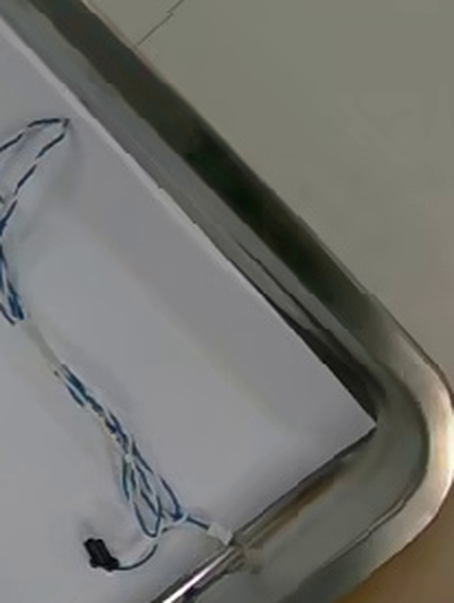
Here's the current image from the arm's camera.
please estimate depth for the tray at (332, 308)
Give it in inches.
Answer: ~9.7 in.
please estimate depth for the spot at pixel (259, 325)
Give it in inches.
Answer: ~10.9 in.
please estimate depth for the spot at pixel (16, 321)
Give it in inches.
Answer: ~10.8 in.
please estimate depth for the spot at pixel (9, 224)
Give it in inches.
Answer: ~10.6 in.
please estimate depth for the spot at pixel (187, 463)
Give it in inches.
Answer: ~11.2 in.
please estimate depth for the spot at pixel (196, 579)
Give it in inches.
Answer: ~11.4 in.
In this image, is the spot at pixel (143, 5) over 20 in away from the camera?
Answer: No.
